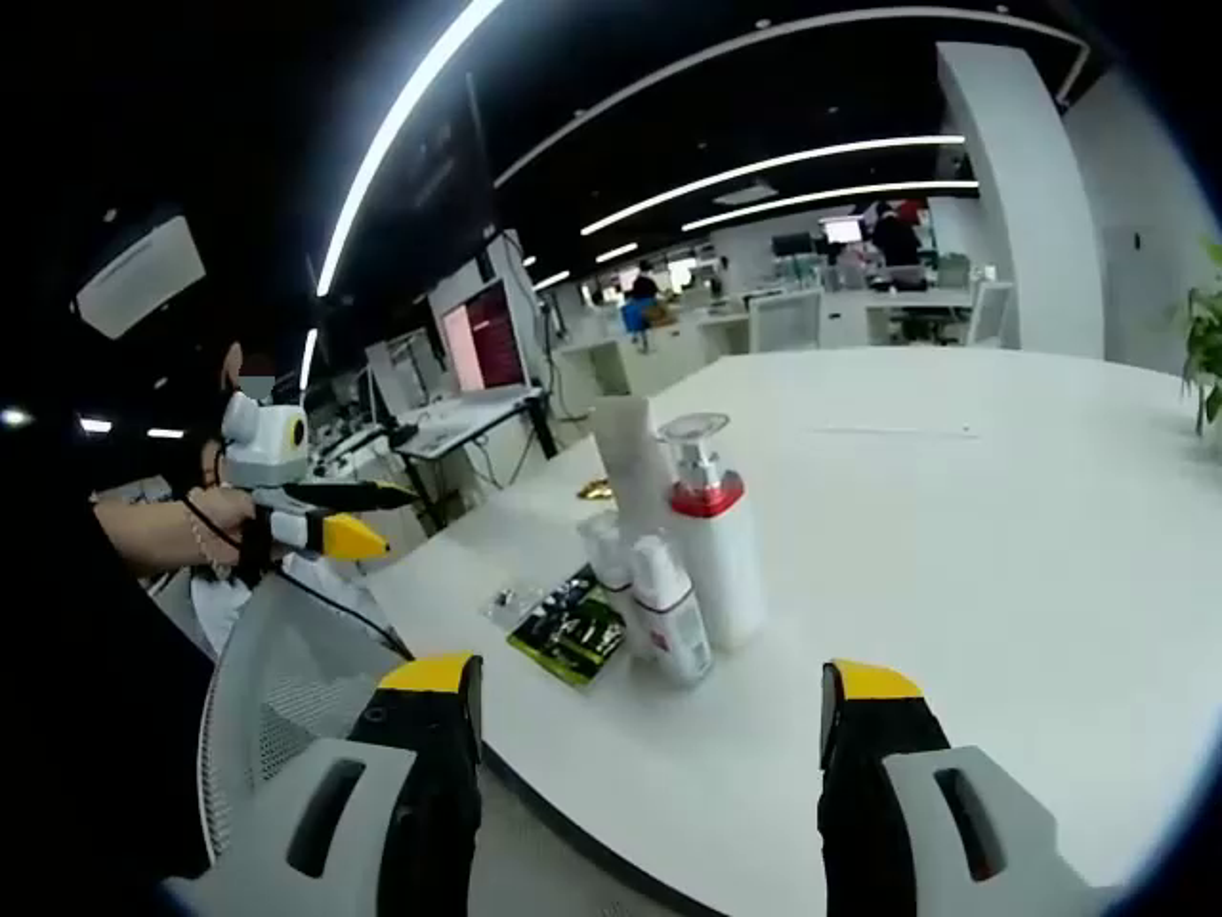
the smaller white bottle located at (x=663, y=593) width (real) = 0.034m
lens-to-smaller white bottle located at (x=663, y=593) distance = 0.216m
